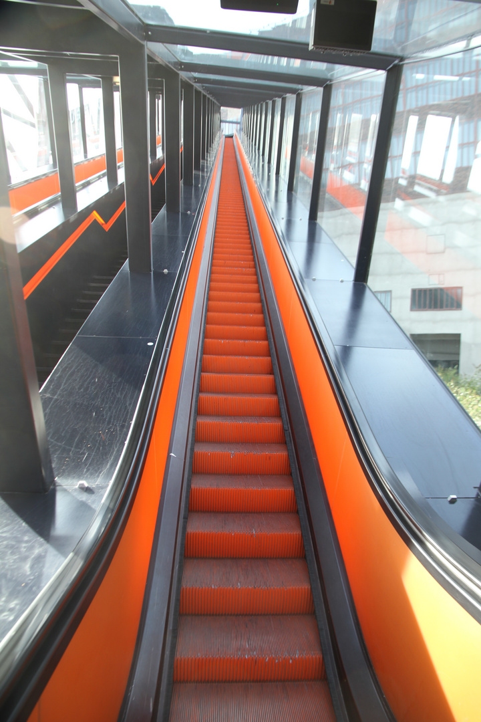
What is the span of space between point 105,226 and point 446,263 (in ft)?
25.3

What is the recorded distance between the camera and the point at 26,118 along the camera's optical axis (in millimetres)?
11461

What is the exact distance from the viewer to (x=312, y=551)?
3.31m

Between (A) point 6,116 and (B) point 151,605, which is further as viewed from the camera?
(A) point 6,116

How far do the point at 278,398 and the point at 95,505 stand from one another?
2.73m

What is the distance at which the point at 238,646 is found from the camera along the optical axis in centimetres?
282

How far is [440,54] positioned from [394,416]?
10.5 ft

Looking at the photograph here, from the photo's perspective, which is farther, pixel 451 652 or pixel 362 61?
pixel 362 61

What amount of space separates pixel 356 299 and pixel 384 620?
3.73 metres

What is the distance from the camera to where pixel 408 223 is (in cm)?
480

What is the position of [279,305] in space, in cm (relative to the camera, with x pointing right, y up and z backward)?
(53, 75, -596)

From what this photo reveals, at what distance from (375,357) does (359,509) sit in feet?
5.65

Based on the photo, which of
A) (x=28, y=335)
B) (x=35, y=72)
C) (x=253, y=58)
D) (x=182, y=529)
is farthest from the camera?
(x=35, y=72)

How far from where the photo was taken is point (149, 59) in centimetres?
655

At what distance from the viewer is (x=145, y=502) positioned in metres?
2.73

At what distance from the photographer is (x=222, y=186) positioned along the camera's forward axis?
48.6ft

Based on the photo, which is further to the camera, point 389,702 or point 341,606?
point 341,606

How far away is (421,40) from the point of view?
12.7 ft

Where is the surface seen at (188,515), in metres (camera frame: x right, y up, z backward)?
(-0.42, -1.25, -3.59)

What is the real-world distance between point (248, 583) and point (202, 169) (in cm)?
1504

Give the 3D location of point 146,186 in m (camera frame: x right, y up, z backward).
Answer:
(-1.17, 2.17, -5.54)

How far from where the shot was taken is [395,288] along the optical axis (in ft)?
16.5

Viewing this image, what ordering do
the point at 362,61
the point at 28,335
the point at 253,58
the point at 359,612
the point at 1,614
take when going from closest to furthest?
1. the point at 1,614
2. the point at 28,335
3. the point at 359,612
4. the point at 362,61
5. the point at 253,58
